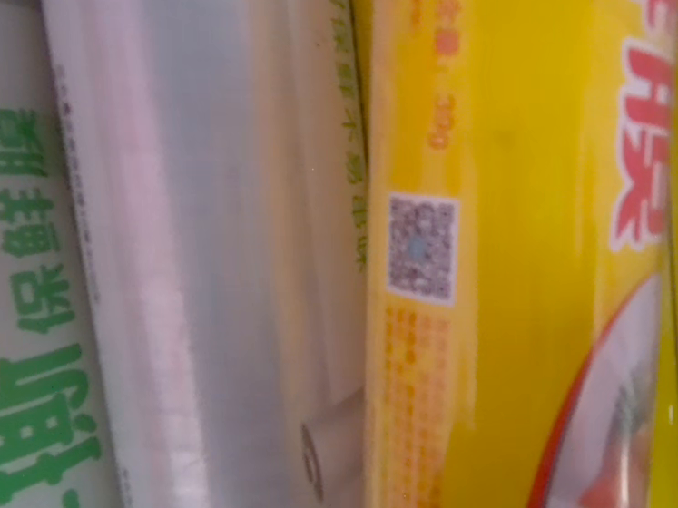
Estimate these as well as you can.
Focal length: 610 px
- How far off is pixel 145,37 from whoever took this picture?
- approx. 3.9 inches
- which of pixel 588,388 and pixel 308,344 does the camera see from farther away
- pixel 308,344
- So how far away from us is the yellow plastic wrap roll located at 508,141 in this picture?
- approx. 2.6 inches
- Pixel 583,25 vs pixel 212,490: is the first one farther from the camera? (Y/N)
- N
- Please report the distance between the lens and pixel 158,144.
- approx. 4.0 inches
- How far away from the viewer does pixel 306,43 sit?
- approx. 4.0 inches
